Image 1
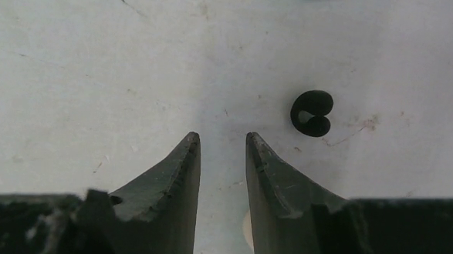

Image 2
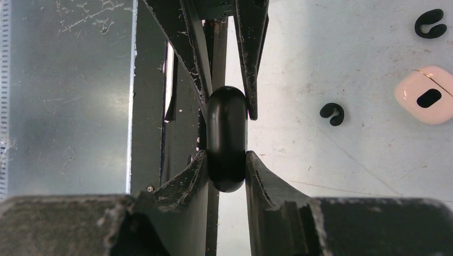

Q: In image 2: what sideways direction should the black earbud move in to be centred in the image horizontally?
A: left
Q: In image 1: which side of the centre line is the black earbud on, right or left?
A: right
